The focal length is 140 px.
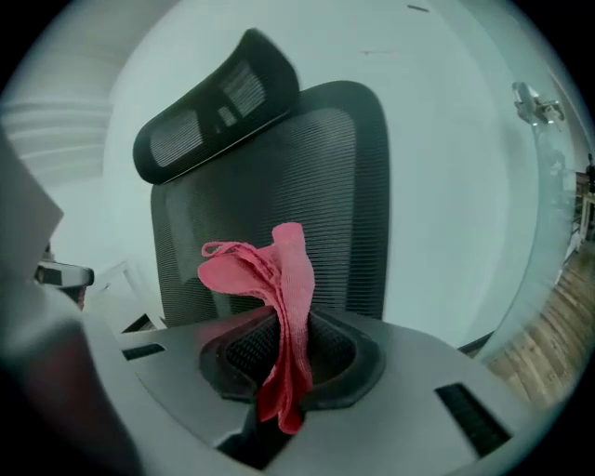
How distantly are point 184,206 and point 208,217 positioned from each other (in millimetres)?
88

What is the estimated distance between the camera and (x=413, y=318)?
148 millimetres

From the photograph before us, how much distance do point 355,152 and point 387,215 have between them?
9.0 centimetres

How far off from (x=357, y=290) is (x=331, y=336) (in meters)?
0.106

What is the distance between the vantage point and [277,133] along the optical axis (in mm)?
173

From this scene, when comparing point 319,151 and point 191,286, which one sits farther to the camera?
point 191,286

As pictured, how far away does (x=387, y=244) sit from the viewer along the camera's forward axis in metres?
0.139

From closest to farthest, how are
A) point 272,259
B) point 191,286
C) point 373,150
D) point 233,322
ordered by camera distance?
point 233,322, point 272,259, point 373,150, point 191,286

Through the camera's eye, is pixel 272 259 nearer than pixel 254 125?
Yes

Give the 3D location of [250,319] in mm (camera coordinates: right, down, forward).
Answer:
(-28, 50, 74)

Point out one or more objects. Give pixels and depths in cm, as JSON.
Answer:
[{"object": "soft red cloth", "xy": [284, 308], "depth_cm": 8.8}]

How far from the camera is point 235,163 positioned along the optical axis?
197mm

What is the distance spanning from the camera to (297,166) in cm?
17.8

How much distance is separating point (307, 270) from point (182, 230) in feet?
0.990

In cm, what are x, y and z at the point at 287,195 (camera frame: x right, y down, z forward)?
(-1.4, -5.4, 18.4)

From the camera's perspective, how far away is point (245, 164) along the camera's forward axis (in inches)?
7.62

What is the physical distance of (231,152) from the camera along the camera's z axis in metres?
0.196

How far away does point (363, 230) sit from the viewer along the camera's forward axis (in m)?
0.157
